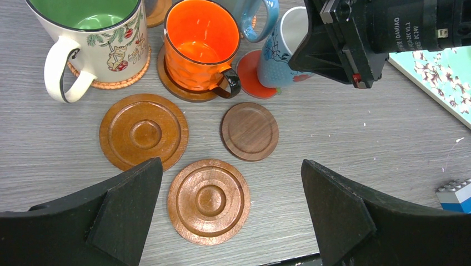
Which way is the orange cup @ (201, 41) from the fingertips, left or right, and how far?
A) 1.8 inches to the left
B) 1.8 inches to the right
A
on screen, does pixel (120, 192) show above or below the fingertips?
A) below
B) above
A
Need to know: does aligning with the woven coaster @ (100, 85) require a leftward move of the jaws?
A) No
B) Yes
B
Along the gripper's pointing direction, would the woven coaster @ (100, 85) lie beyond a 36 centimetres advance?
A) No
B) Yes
A
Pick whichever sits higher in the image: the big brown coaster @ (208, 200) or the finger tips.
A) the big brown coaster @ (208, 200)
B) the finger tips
B
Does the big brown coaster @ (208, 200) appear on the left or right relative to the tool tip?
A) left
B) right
A
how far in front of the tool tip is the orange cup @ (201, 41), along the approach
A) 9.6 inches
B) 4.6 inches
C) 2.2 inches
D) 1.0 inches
A
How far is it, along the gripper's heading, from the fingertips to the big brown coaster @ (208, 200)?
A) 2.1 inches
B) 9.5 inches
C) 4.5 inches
A
